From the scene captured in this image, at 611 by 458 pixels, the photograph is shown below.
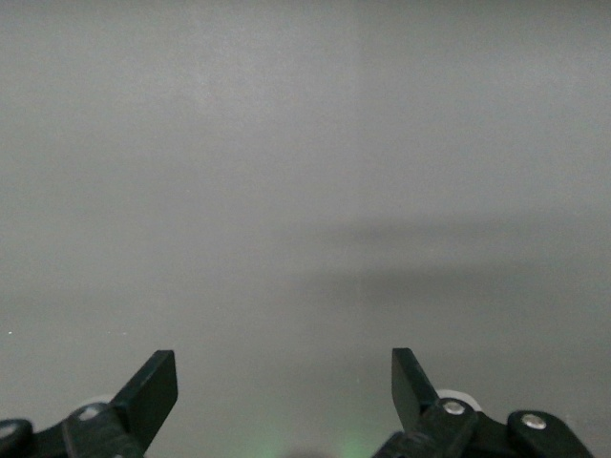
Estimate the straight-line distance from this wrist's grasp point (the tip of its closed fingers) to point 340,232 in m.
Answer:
0.395

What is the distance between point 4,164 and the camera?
0.533 metres

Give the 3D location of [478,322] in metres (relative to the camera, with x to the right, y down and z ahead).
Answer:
(0.270, 0.142, 0.583)

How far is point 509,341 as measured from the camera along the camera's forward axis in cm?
59.0

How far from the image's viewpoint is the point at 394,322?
58.5 centimetres

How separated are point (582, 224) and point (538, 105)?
0.190m

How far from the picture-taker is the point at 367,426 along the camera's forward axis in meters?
0.635

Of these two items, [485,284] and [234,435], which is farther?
[234,435]

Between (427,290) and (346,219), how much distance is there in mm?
170

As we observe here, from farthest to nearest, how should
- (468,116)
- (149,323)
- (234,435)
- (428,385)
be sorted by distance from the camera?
1. (234,435)
2. (149,323)
3. (468,116)
4. (428,385)

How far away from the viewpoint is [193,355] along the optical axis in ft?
1.987

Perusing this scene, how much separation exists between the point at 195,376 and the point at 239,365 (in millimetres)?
78

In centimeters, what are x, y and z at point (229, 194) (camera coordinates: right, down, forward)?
(-11.5, -5.7, 53.8)

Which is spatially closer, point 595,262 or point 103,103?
point 103,103

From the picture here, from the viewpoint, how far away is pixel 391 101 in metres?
0.503

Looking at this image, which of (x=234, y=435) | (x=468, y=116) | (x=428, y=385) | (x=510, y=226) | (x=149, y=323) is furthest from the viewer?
(x=234, y=435)

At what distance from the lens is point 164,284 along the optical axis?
0.575 meters

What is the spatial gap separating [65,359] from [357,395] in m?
0.492

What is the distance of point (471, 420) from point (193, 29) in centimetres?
53.8

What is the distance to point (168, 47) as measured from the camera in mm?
490

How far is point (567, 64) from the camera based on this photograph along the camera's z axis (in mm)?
487

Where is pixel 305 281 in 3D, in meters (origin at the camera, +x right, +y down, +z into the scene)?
(-0.005, 0.074, 0.570)

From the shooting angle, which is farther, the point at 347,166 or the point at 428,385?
the point at 347,166

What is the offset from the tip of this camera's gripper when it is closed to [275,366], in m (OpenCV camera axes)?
(-0.044, 0.158, 0.444)

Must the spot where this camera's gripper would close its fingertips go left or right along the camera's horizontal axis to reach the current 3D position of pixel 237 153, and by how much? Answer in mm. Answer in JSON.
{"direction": "left", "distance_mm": 90}

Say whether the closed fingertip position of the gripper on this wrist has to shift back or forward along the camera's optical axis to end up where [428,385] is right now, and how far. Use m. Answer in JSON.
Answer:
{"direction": "back", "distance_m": 0.044}

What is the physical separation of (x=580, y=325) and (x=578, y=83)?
36.6 centimetres
